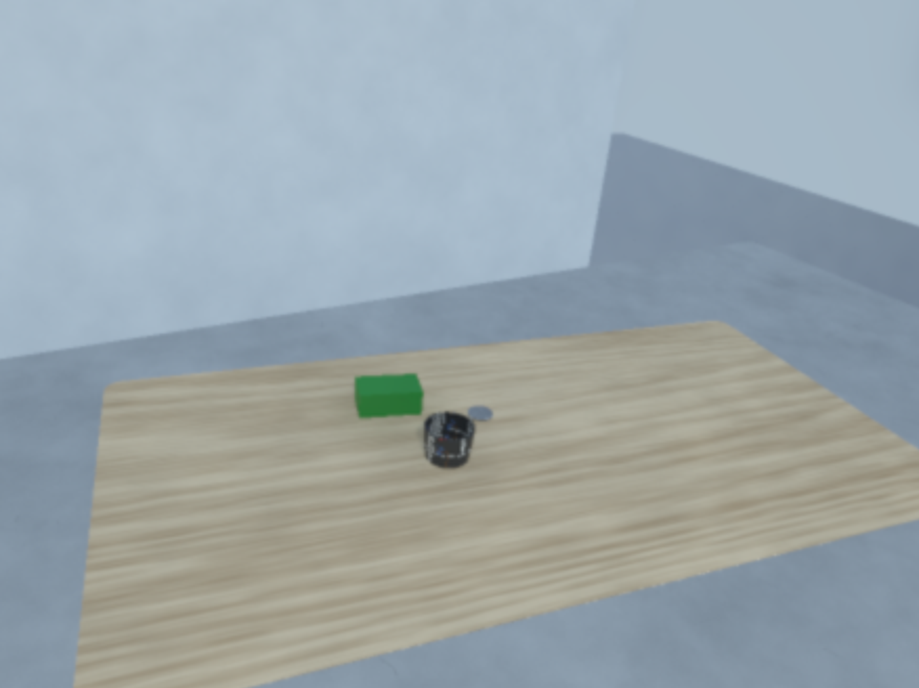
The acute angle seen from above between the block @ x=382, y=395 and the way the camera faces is 73°.
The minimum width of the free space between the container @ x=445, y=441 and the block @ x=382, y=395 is 3.2 cm.
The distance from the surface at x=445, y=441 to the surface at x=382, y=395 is 7.0 cm.
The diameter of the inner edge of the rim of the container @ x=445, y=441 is 3.1 cm.
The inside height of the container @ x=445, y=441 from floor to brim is 1.7 cm.
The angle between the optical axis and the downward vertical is 63°.
